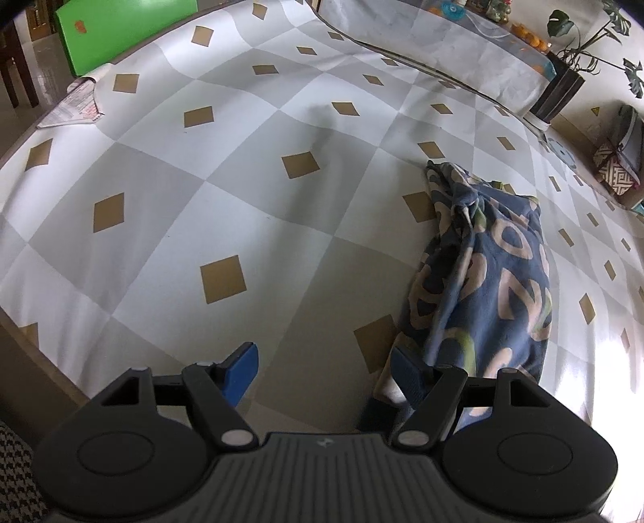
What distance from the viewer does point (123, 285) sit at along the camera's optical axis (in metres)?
0.264

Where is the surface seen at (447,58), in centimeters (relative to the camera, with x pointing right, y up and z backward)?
(62.5, 112.7, -112.2)

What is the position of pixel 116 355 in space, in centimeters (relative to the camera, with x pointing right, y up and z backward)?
(-20.3, -7.4, -23.5)

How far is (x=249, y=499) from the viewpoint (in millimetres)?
41

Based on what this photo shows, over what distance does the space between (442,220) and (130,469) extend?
35.6 centimetres

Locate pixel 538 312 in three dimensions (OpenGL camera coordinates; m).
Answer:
(0.234, -0.036, -0.267)

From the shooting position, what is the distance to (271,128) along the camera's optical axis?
39.5 centimetres

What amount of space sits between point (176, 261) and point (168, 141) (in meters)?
0.181

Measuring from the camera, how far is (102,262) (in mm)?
265

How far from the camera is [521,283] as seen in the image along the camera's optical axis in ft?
0.916

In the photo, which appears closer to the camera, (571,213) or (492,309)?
(492,309)

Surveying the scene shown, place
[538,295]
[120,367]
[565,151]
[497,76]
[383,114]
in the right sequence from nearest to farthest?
[120,367]
[538,295]
[383,114]
[497,76]
[565,151]

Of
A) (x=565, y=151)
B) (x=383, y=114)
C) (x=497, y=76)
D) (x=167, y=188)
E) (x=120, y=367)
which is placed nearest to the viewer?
(x=120, y=367)

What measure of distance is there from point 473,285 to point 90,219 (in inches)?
17.01

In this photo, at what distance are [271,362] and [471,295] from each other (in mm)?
197

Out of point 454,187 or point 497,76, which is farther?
point 497,76

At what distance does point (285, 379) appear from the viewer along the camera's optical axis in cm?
25.2

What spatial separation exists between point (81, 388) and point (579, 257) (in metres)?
0.813

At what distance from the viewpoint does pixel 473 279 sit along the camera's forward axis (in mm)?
270

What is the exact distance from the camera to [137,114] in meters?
0.341

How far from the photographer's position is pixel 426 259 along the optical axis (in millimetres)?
320

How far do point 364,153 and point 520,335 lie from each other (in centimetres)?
30.9

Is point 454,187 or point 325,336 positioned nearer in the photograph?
point 325,336
